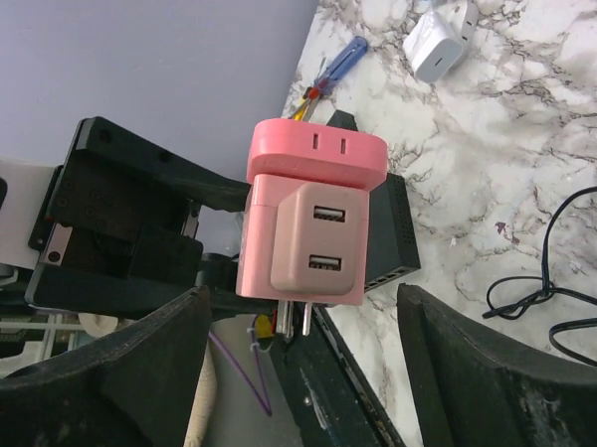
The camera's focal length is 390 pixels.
1. Name the horizontal side of the gripper, as seen in the picture, where the white charger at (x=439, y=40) is.
a. left
b. right
b
2. can you tell me if the white charger is down or up from the plug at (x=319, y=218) in the picture?
a. down
b. up
b
3. If someone dragged the white charger to the plug, would that drag bring the object closer to the camera or farther from it?
a. closer
b. farther
a
4. Moving the plug toward the white charger: is that a move to the left or to the right in this view?
a. right
b. left
a
